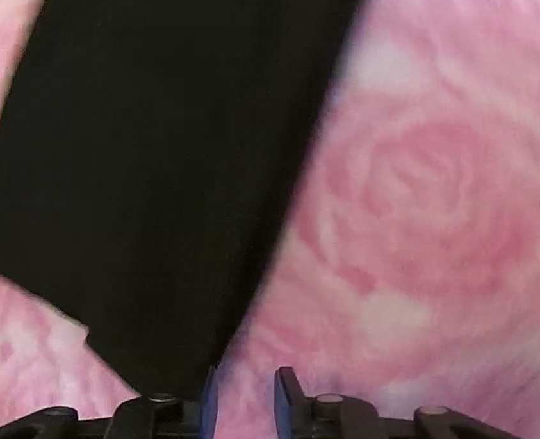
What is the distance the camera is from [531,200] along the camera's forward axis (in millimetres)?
179

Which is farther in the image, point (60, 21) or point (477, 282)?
point (60, 21)

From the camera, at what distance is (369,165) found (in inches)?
7.95

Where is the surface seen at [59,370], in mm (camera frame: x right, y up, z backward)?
(-123, -87, -250)

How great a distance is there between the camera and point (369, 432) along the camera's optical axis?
0.088m

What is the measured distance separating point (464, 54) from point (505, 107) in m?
0.030

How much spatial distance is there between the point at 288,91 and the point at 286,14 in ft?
0.136

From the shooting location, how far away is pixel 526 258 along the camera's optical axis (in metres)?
0.178

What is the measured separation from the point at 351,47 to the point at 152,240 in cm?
13.2

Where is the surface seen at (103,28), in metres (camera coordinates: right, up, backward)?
(-0.094, 0.112, -0.248)

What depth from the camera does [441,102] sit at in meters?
0.194

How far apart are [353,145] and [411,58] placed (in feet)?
0.160

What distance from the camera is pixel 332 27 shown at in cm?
20.9

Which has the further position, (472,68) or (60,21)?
(60,21)

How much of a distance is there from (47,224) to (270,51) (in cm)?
15.6

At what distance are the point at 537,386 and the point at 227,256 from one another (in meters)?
0.151

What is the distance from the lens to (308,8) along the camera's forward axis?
0.697 ft

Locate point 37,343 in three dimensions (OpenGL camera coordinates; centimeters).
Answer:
(-14.0, -7.2, -25.6)

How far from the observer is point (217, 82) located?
0.223 metres

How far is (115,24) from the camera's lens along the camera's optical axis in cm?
24.6
